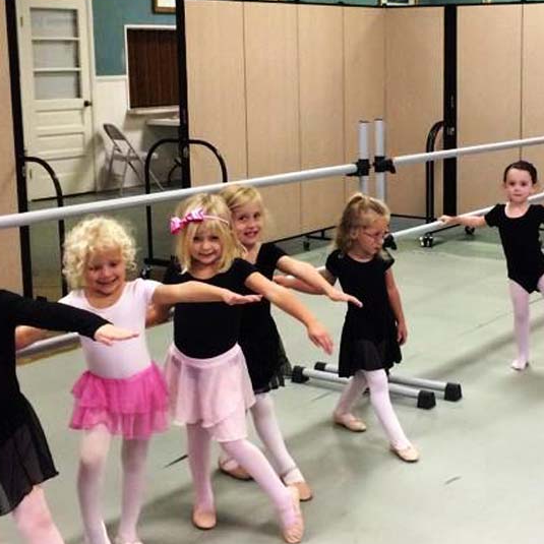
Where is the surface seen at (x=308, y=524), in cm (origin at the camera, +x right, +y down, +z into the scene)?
(11, 76, 313)

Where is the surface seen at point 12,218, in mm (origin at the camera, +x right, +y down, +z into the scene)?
(-836, -174, 3307)

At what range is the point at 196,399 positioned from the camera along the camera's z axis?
2944 mm

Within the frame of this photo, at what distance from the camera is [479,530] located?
10.1 feet

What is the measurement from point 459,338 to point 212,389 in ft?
8.41

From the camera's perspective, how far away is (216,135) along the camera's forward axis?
6860 millimetres

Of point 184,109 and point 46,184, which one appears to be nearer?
point 184,109

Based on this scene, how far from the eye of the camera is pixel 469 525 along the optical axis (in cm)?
310

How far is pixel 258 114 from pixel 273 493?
4.53 m

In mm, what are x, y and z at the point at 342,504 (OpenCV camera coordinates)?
(221, 734, 3265)

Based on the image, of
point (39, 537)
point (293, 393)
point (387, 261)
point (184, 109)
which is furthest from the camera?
point (184, 109)

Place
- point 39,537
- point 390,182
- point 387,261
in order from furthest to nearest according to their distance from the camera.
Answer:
point 390,182 > point 387,261 > point 39,537

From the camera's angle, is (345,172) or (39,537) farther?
(345,172)

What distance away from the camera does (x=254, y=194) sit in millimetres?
3224

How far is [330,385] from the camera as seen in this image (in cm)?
445

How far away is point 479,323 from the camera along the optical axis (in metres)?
5.51

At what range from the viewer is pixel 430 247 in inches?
302

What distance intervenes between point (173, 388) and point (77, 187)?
823 centimetres

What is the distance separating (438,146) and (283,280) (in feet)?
16.1

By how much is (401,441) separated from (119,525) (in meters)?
1.10

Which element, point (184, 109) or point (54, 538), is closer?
point (54, 538)

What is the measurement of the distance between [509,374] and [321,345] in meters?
2.18

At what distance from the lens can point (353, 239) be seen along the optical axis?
362 centimetres
